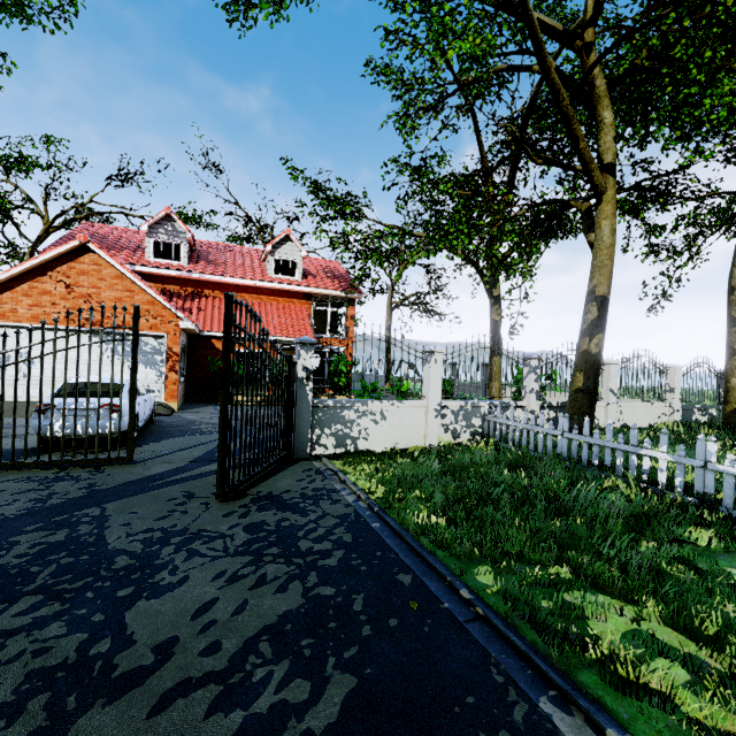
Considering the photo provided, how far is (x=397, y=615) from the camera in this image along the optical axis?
3039mm

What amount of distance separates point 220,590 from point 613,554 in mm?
4019

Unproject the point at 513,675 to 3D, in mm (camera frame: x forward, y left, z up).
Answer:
(2514, -994, -2101)

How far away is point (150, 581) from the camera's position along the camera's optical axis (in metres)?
3.33

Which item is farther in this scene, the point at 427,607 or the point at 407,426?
the point at 407,426

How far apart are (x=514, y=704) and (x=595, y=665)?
77 centimetres

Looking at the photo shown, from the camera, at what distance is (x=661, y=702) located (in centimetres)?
228

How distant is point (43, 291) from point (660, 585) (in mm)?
16817

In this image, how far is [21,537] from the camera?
3.99m

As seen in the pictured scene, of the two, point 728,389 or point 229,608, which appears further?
point 728,389

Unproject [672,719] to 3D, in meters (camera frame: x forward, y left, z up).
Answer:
(2.22, -1.83, -2.12)

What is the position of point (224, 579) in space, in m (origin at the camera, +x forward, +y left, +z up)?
(3.42, 1.33, -1.96)

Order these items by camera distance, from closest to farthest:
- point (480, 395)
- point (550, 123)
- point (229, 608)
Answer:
point (229, 608) → point (550, 123) → point (480, 395)

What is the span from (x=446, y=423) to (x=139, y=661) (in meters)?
7.90

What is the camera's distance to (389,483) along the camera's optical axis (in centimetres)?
654

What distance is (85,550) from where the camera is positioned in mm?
3793

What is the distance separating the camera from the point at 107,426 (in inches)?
300

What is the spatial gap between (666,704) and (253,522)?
13.3ft

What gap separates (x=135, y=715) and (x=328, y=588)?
1595mm

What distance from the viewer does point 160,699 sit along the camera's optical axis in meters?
2.19

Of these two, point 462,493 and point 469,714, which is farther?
point 462,493

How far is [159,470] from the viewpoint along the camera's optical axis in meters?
6.54

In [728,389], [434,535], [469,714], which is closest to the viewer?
[469,714]
